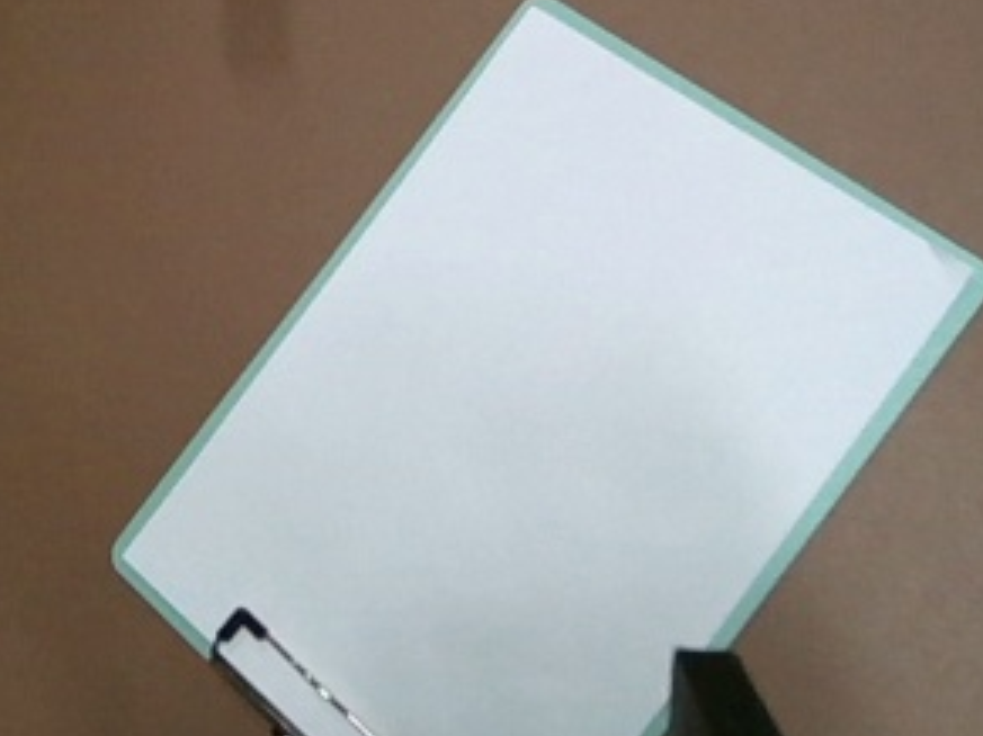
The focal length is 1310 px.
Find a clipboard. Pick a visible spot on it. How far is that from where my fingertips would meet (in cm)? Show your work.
Where the fingertips would meet: pixel (297, 677), depth: about 16.4 cm
Clipboard: pixel (589, 373), depth: about 51.8 cm
Forward = object depth - fingertip depth = 51.8 - 16.4 = 35.4 cm
Right of the fingertips: about 9.2 cm
Down from the fingertips: about 0.8 cm
Total distance = sqrt(forward^2 + right^2 + down^2) = sqrt(35.4^2 + 9.2^2 + 0.8^2) = 36.6 cm
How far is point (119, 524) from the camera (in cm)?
56.7
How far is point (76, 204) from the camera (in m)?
0.620
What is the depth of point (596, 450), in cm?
50.9
